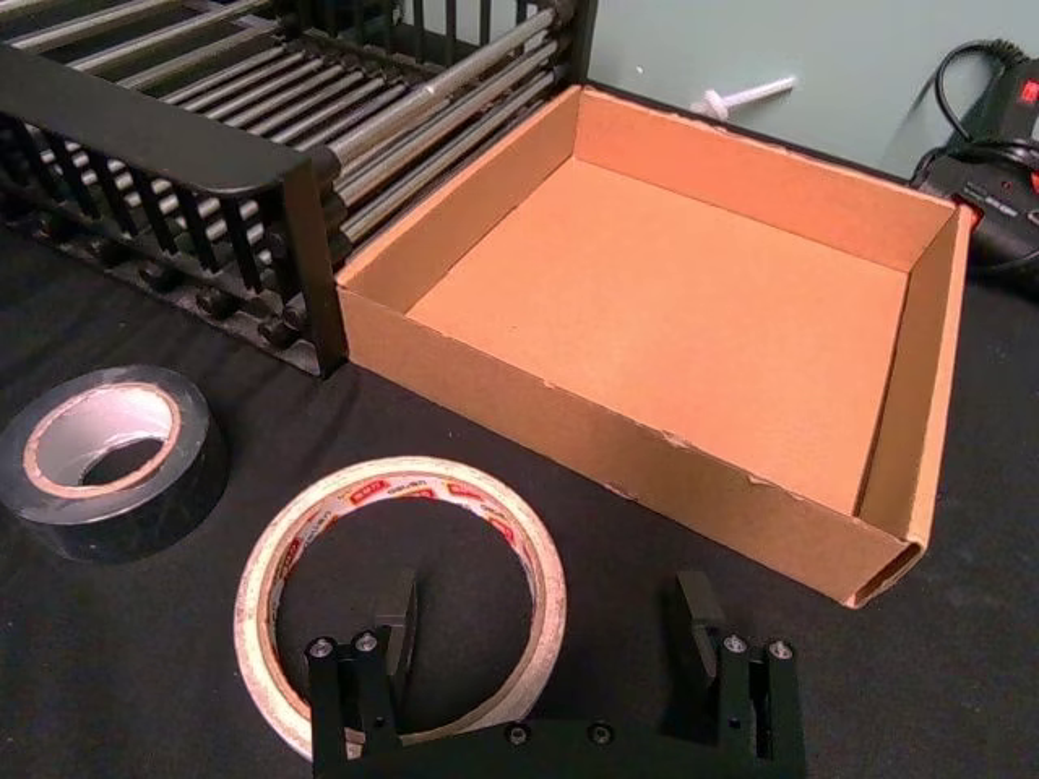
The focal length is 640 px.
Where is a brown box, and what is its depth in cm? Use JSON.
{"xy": [616, 429], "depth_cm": 19.6}
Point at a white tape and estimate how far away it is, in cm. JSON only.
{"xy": [427, 486], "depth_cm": 21.0}
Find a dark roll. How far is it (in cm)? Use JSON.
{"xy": [106, 461], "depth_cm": 21.3}
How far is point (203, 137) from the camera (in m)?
0.186
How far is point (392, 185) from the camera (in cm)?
25.0
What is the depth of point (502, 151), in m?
0.289
